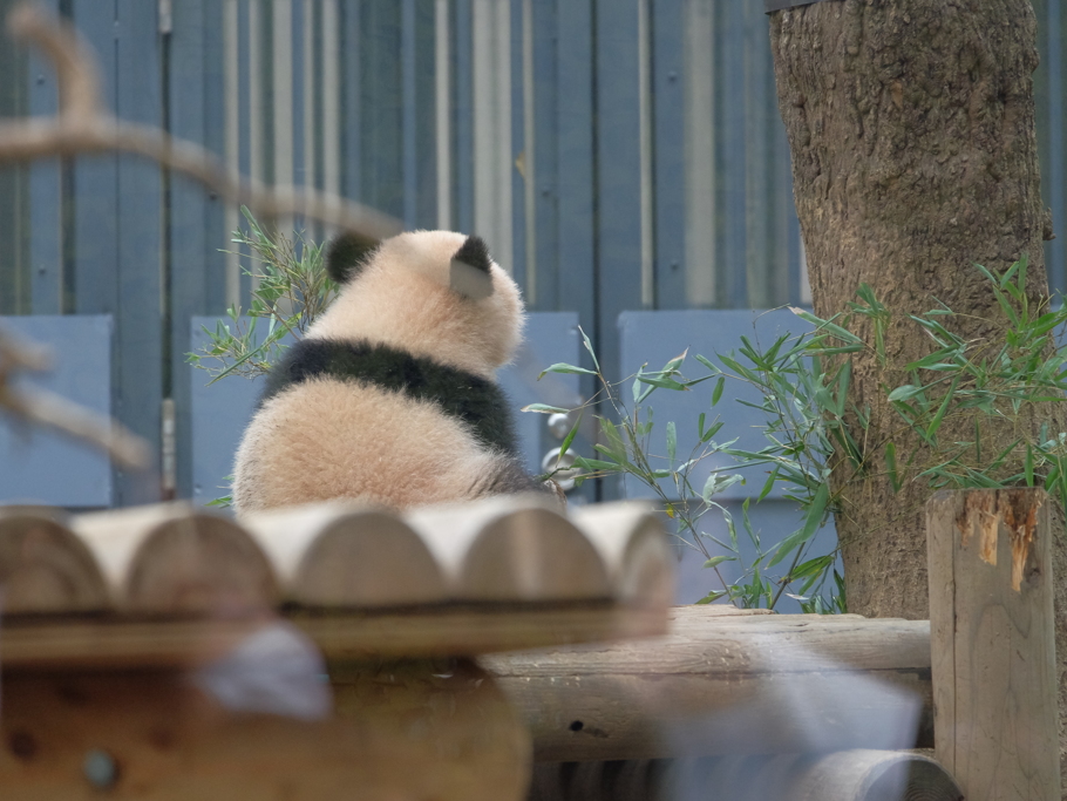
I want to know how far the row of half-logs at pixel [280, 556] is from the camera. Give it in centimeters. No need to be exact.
roughly 198 cm
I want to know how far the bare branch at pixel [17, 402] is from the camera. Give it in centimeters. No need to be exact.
roughly 182 cm
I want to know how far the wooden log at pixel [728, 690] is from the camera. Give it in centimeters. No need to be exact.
roughly 314 cm
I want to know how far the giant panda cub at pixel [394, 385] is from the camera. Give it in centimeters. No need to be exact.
roughly 331 cm
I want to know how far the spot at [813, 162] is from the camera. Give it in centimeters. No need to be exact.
roughly 421 cm
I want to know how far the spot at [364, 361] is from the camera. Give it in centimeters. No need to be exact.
roughly 335 cm
